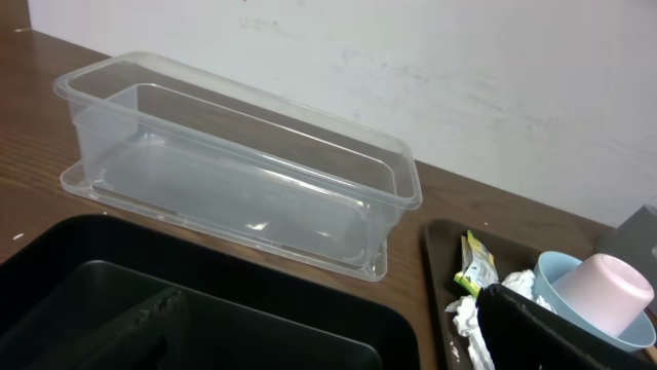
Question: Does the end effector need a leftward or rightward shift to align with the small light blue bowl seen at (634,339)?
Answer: Right!

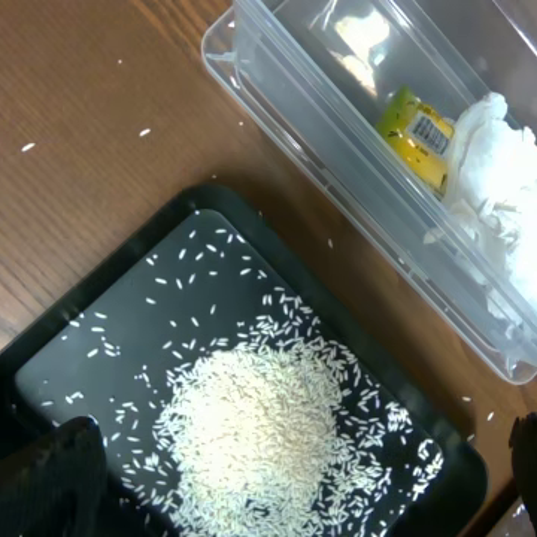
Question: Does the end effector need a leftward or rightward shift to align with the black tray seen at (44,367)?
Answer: Left!

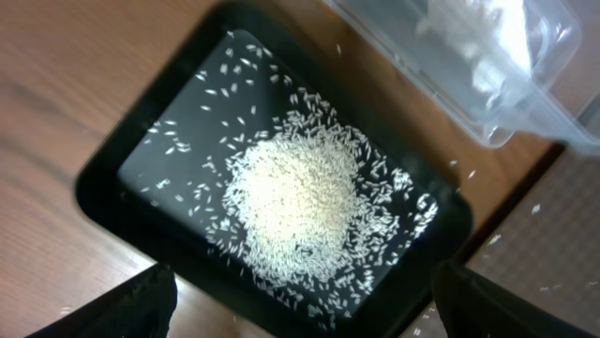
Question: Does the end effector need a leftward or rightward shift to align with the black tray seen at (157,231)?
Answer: Left!

